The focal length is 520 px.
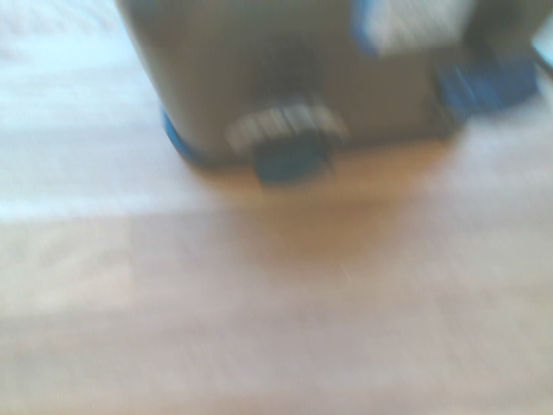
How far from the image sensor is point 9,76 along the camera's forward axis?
11.41 inches

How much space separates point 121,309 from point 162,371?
0.036 m

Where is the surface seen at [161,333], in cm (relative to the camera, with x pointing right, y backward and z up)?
(-5.7, -25.7, -6.4)

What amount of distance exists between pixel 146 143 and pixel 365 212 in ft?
0.397

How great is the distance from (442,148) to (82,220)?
19.1cm

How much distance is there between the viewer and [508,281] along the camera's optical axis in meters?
0.265

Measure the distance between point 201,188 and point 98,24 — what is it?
112 mm

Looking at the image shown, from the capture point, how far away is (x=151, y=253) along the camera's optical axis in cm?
26.5

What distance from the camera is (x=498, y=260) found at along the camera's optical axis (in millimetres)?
266

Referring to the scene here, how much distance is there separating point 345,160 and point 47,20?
184 millimetres

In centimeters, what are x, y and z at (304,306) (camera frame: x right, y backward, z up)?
(1.3, -26.1, -5.2)

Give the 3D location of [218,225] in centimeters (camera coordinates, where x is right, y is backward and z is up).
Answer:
(-3.0, -26.8, -1.2)

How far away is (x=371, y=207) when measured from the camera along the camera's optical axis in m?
0.271

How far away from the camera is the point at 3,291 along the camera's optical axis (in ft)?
0.853

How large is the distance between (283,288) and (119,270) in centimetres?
8.3

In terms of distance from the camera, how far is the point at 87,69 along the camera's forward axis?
11.41 inches

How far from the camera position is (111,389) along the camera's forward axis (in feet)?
0.822

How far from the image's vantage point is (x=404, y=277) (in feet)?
0.867
